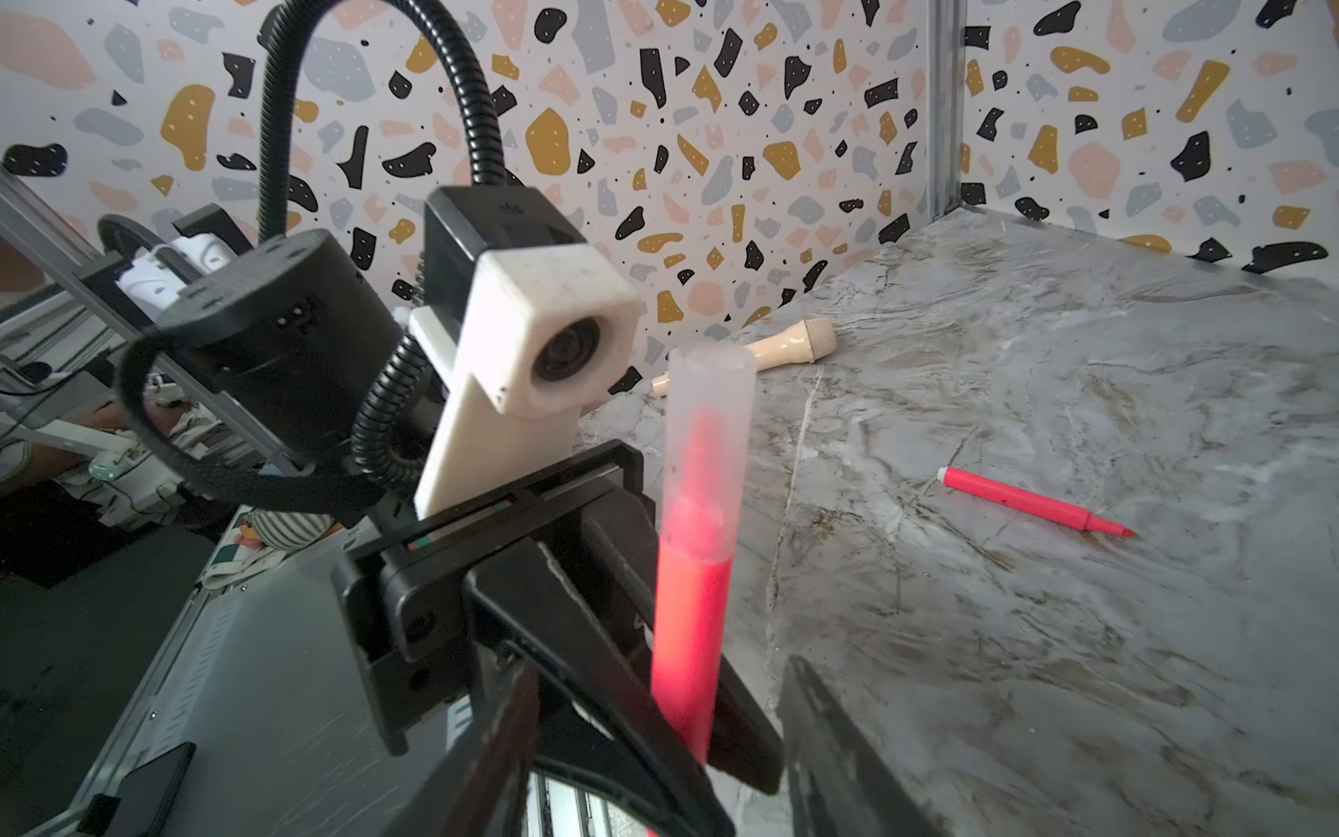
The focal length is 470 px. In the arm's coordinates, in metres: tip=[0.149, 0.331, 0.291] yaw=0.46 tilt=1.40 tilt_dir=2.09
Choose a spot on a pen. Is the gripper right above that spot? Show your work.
Pen: pixel (692, 608)
Spot straight below the gripper: (676, 704)
Error right in the picture ≈ 0.010 m
Error up in the picture ≈ 0.007 m
Picture right, in the arm's axes = (cos(yaw), sin(yaw)) = (cos(0.46), sin(0.46)) = (0.896, 0.444)
Picture up, in the arm's axes = (-sin(yaw), cos(yaw)) = (-0.444, 0.896)
Move = error right · picture right + error up · picture up = 0.010 · (0.896, 0.444) + 0.007 · (-0.444, 0.896) = (0.006, 0.011) m
Goal = tip + move = (0.149, 0.331) + (0.006, 0.011) = (0.155, 0.342) m
Length of the move = √(0.006² + 0.011²) = 0.013 m
Lined up (within 0.02 m)? 0.013 < 0.02, so yes
